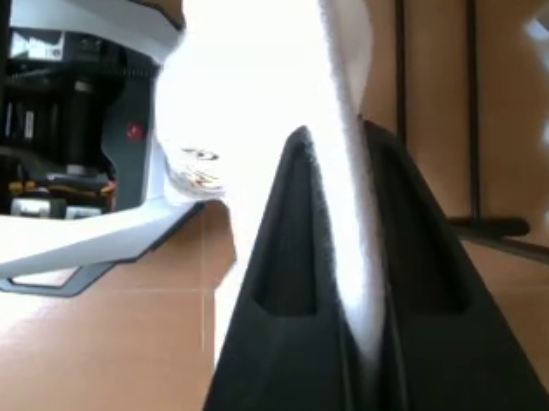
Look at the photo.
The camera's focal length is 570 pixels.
Could you estimate how far the spot at pixel (511,272) is from the camera in feet? 4.2ft
The spot at pixel (44,342) — depth in feet? 4.2ft
Compute the depth of the spot at pixel (204,279) in camera coordinates. Measure in feet. 4.2ft
The spot at pixel (124,345) and the spot at pixel (47,279): which of them is farther from the lens? The spot at pixel (124,345)
